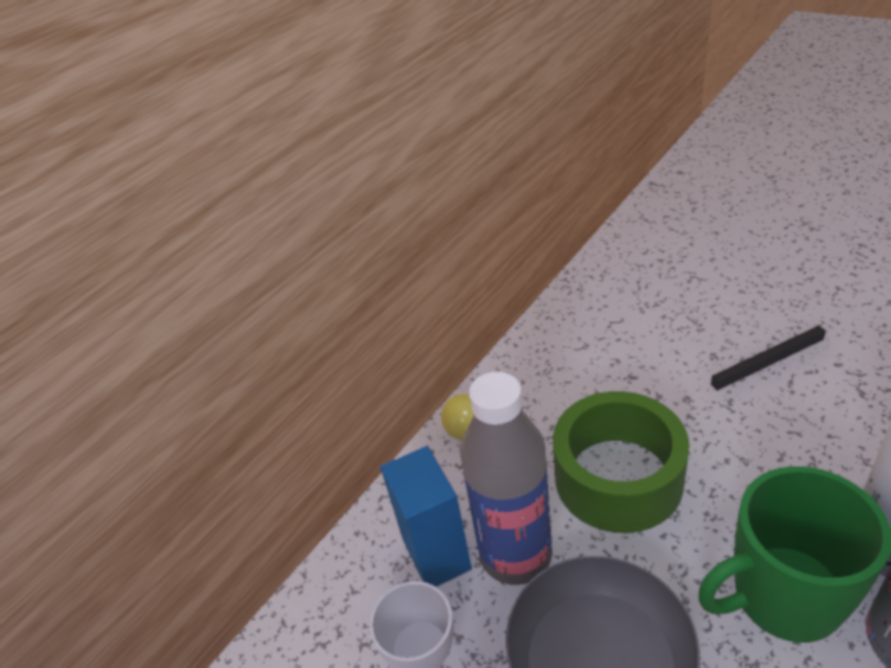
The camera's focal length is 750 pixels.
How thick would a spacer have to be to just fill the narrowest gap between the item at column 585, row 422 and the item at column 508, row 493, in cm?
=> 2.6 centimetres
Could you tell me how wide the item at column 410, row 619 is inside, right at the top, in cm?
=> 5.0 centimetres
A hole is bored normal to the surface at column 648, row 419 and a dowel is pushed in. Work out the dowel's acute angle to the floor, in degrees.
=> 1°
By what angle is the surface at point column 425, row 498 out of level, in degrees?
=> 1°
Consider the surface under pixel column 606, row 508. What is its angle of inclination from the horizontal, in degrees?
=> 90°
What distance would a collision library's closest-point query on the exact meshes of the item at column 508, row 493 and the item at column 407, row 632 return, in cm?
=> 4.5 centimetres
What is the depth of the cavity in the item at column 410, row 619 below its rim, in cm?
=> 3.9 centimetres
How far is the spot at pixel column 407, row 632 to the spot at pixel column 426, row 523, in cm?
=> 8.6 centimetres
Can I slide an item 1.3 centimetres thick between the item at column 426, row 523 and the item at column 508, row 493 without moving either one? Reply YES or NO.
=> NO
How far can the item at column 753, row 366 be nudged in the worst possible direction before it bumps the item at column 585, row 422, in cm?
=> 7.9 centimetres
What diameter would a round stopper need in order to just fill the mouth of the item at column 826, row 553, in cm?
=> 7.4 centimetres
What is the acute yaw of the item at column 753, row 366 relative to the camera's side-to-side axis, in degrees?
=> 25°
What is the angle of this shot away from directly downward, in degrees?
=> 48°
